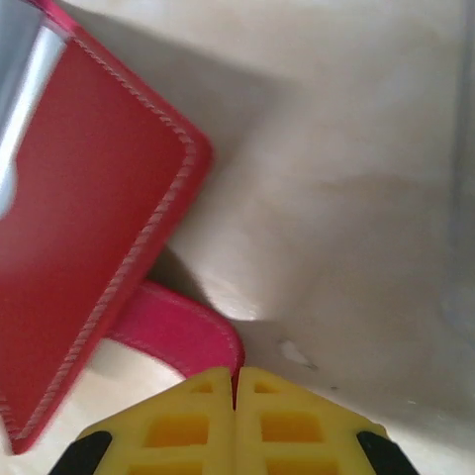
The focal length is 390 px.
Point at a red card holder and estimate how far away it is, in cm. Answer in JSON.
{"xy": [113, 163], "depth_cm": 9.5}
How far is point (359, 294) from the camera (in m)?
0.095
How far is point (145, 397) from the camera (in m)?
0.124
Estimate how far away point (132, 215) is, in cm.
9.2
